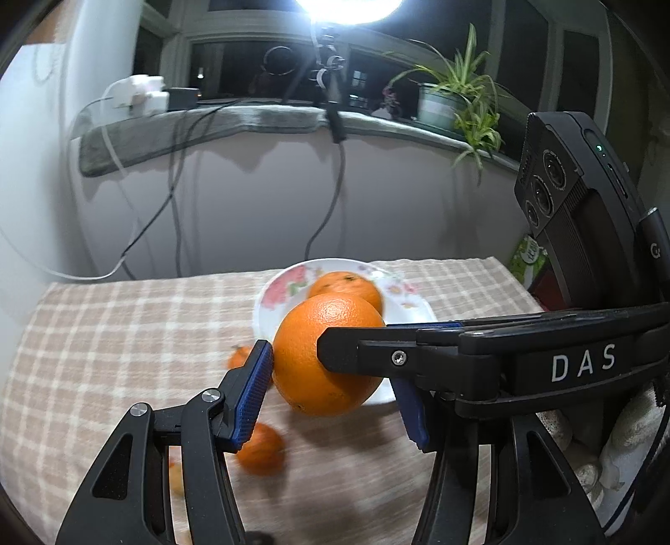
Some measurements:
* **d(the checked cloth at (126, 336), the grey ledge at (210, 126)):** 30 cm.
* **d(the spot at (354, 126), the spot at (393, 481)):** 45 cm.
* **d(the potted plant at (457, 101), the white wall at (251, 201)):** 47 cm.
* **d(the large orange at (304, 356), the green carton at (530, 256)):** 86 cm.
* **d(the spot at (311, 225), the spot at (404, 449)):** 40 cm.
* **d(the spot at (140, 336), the spot at (158, 180)):** 26 cm.
